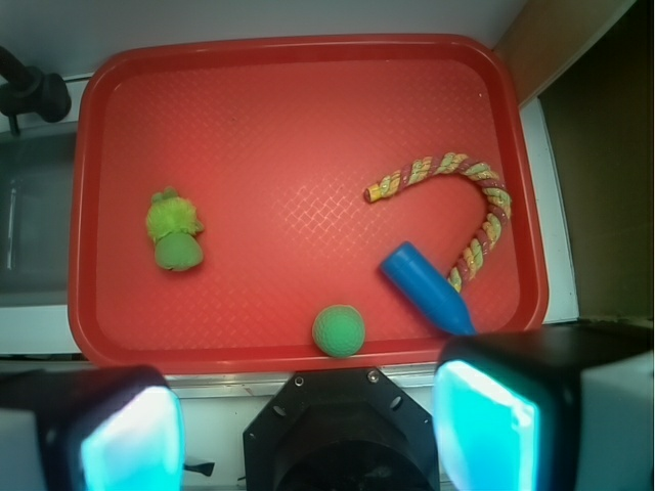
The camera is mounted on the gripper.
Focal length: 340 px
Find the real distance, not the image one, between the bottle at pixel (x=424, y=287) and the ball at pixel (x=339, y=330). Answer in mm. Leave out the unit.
74
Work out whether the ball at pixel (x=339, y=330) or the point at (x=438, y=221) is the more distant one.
point at (x=438, y=221)
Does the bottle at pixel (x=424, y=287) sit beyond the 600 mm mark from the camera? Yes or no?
no
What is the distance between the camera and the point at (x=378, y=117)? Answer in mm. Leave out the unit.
313
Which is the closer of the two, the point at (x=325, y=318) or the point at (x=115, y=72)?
point at (x=325, y=318)
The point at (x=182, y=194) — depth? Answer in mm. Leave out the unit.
302
